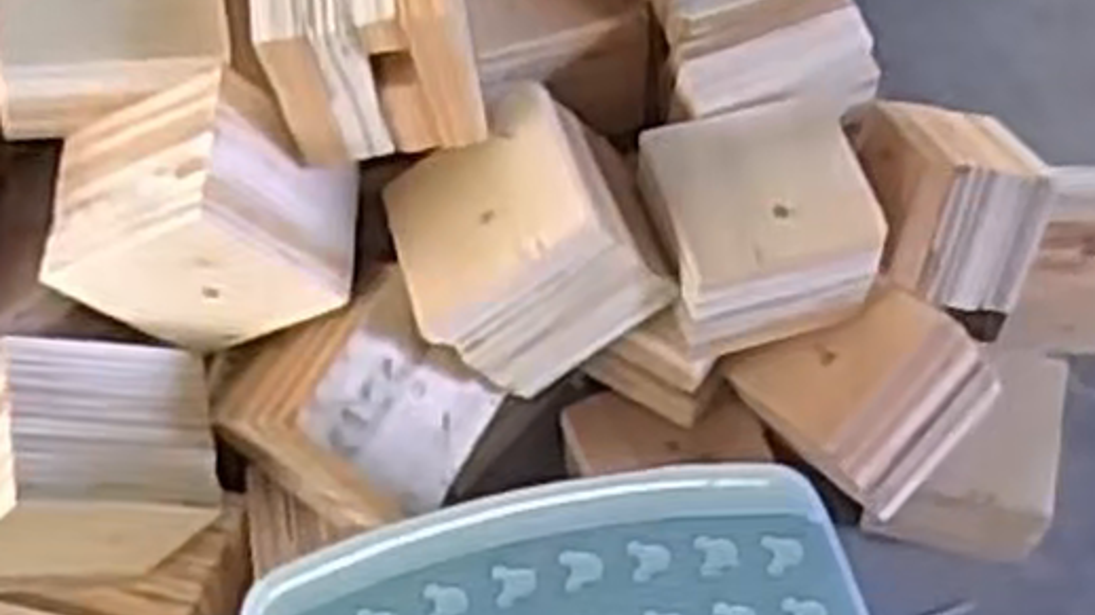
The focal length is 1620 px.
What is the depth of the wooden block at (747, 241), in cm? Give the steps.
Edge pixels: (732, 112), (800, 333)
Physical size ~ 10.8 cm
Apparent size = sqrt((800 - 732)**2 + (333 - 112)**2) = 231 px
Depth = focal length * physical size / apparent size = 1620 * 10.8 / 231 = 75.7 cm
